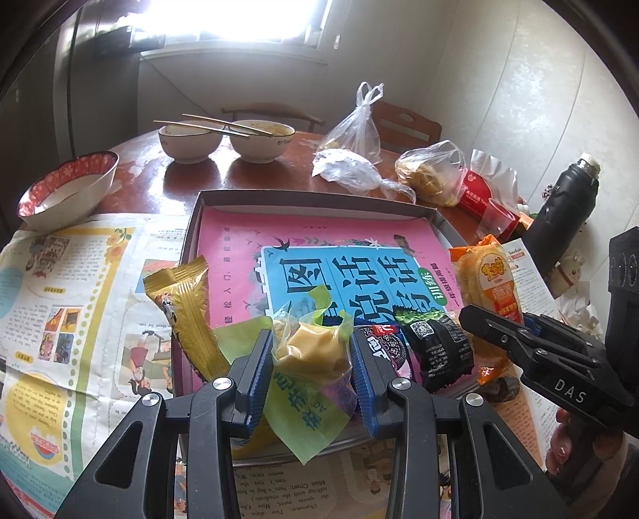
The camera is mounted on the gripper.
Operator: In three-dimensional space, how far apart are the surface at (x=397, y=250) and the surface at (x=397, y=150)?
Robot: about 1.092 meters
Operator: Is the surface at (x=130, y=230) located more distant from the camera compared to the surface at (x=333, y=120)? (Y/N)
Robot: N
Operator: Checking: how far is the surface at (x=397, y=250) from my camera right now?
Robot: about 0.268 meters
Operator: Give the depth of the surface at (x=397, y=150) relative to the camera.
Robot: about 1.111 meters
